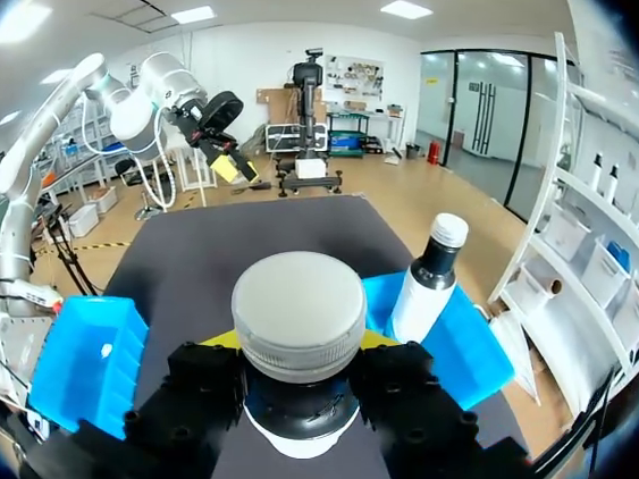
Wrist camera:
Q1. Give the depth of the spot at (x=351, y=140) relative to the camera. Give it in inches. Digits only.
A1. 151.7

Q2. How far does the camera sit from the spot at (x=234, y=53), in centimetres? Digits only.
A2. 292.7

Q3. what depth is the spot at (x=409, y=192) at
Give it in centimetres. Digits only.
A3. 277.8

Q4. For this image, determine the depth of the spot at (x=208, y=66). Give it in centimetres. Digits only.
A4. 292.8

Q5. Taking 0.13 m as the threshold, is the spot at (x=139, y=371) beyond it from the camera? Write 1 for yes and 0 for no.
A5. 1

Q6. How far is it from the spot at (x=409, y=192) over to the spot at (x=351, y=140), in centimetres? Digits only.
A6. 165.0

